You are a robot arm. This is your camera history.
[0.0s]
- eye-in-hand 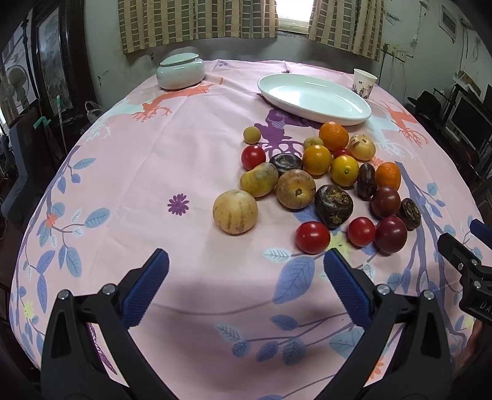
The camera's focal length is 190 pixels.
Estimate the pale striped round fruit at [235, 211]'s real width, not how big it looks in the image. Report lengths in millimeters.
41
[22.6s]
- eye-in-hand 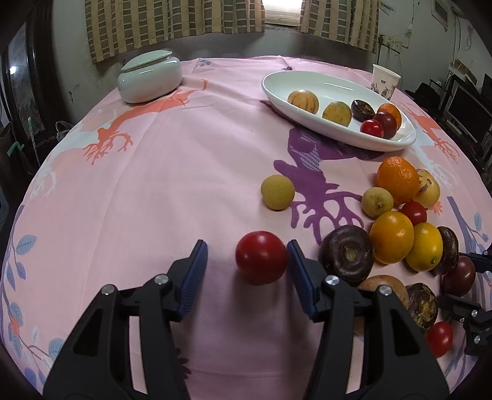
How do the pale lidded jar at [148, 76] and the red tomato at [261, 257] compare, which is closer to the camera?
red tomato
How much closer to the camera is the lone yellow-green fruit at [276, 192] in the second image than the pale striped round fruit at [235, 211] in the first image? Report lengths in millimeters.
25
